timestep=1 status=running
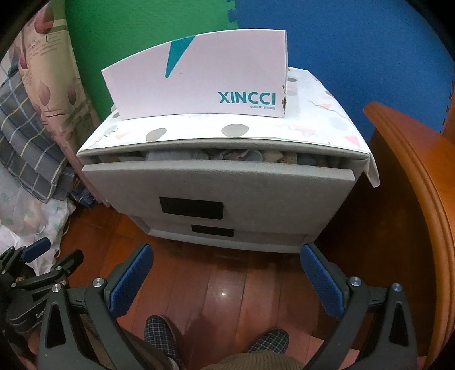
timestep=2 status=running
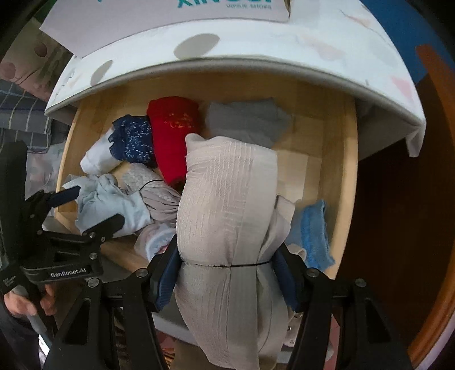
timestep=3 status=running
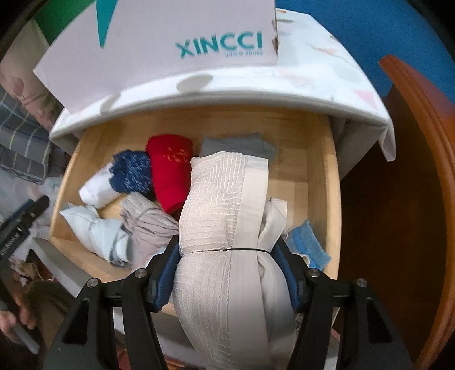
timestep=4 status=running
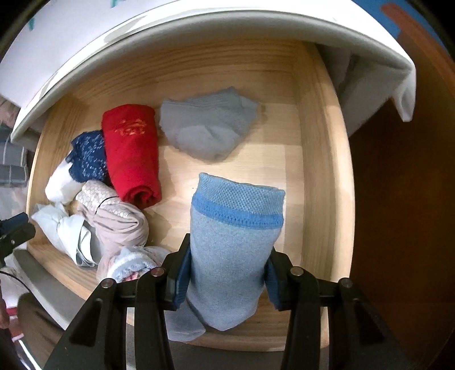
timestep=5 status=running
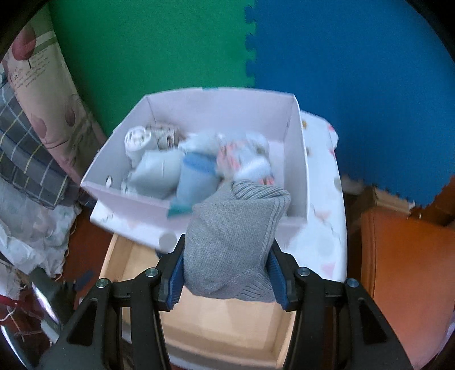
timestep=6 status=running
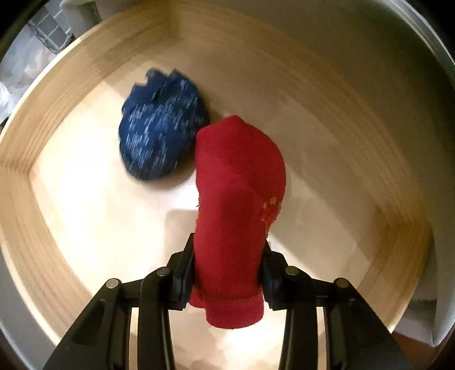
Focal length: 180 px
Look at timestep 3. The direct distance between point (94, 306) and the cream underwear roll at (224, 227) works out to 75 mm.
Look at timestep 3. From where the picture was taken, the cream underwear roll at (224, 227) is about 89 mm away.
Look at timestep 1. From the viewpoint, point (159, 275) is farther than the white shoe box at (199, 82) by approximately 355 mm.
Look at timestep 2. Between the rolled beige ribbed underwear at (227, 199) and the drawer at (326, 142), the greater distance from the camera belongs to the drawer.
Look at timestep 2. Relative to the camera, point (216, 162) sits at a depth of 98 mm.
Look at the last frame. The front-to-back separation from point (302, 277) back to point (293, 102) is 97 mm.
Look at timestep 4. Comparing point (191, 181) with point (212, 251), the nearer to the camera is point (212, 251).
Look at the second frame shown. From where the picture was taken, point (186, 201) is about 102 mm away.
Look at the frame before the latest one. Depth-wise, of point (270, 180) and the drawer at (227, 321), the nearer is point (270, 180).
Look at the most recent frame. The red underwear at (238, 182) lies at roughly 89 mm from the camera.
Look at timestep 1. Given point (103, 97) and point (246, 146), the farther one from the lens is point (103, 97).
